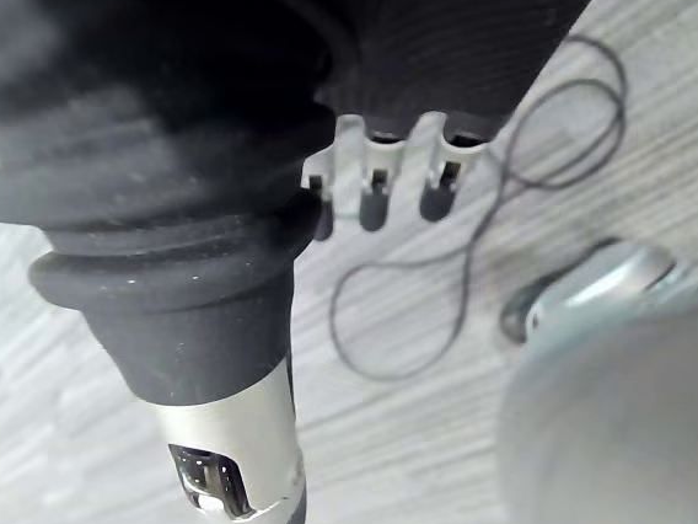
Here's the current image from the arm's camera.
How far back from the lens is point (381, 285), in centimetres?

around 56.9 cm

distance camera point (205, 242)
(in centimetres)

around 6.2 cm

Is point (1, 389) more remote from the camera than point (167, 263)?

yes

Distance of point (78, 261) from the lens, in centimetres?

around 6.5 cm

